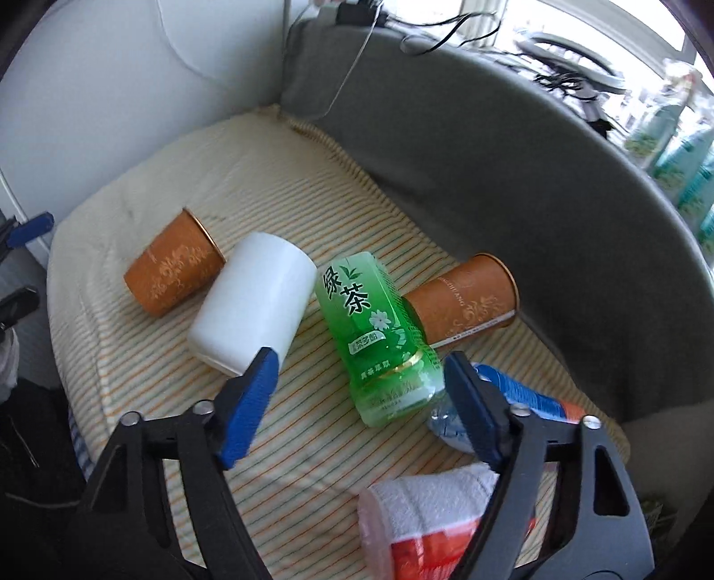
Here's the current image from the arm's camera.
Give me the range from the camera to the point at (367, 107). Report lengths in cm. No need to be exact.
31 cm.
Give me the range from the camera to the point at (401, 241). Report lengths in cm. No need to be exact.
30 cm.
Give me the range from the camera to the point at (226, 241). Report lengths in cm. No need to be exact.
27 cm.
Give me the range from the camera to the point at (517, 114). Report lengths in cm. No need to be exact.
19 cm.
